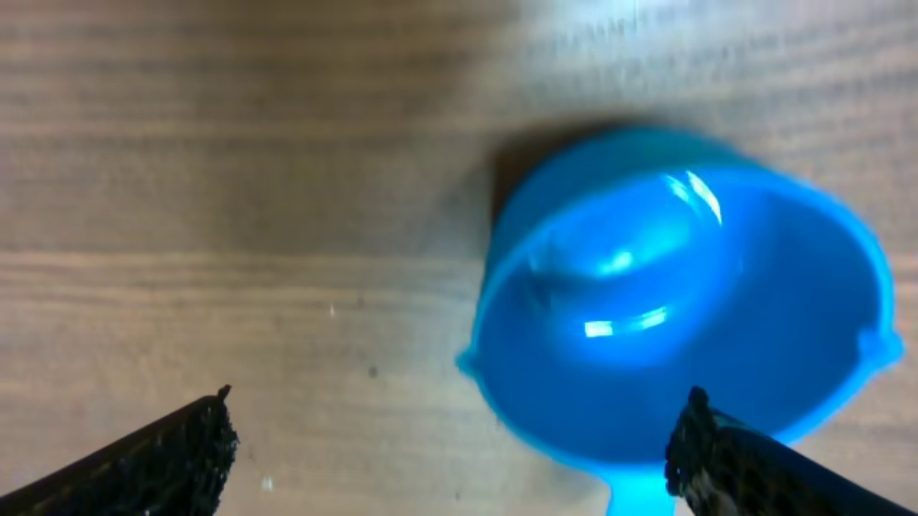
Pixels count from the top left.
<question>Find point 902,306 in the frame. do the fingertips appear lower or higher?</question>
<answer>lower</answer>
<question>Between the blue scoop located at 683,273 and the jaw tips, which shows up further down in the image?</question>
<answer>the jaw tips</answer>
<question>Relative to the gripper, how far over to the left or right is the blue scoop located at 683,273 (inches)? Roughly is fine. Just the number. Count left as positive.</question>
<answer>-3</answer>
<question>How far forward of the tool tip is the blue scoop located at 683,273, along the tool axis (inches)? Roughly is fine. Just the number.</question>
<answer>2</answer>
